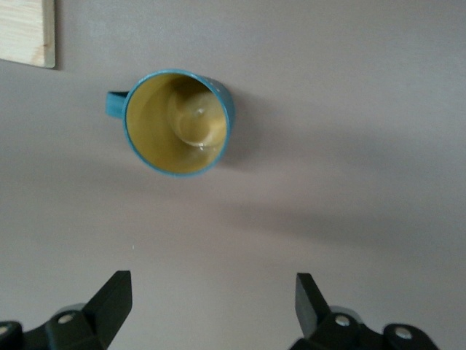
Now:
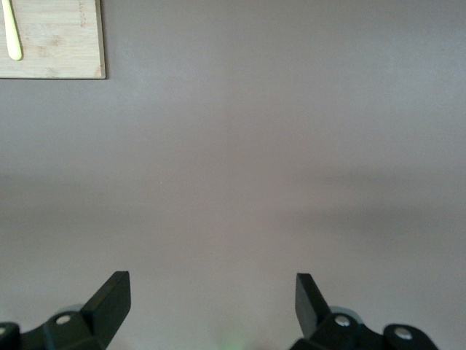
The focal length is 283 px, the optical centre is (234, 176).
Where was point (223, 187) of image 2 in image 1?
[228, 271]
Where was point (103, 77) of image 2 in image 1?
[51, 66]
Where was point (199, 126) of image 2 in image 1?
[206, 177]
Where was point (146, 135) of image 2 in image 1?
[117, 174]
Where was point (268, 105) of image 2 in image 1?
[328, 166]
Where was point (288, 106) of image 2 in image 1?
[361, 174]
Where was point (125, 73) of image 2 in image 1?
[91, 65]
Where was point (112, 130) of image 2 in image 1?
[61, 155]
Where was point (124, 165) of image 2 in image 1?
[76, 212]
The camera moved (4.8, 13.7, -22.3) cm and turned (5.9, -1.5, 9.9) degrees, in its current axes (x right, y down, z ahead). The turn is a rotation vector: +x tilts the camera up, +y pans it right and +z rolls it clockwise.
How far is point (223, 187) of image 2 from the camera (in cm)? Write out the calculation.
In image 1: (228, 271)
Lens distortion: small
With the camera's turn undone = (228, 271) rotated by (-5.9, 1.5, -9.9) degrees = (255, 304)
Parallax in y = 304 - 187 = 117 px
Pixels from centre = 304 - 176 = 128 px
Depth = (focal length × move down - pixels from centre × move ahead) / parallax = (283 × 13.7 - 128 × (-22.3)) / 117 = (3877.1 - (-2854.4)) / 117 = 6731.5 / 117 = 57.5 cm
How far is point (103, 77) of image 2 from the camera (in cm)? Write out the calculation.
In image 1: (51, 66)
Lens distortion: small
With the camera's turn undone = (51, 66) rotated by (-5.9, 1.5, -9.9) degrees = (53, 130)
Parallax in y = 130 - 77 = 53 px
Pixels from centre = 130 - 176 = -46 px
Depth = (focal length × move down - pixels from centre × move ahead) / parallax = (283 × 13.7 - (-46) × (-22.3)) / 53 = (3877.1 - 1025.8) / 53 = 2851.3 / 53 = 53.8 cm
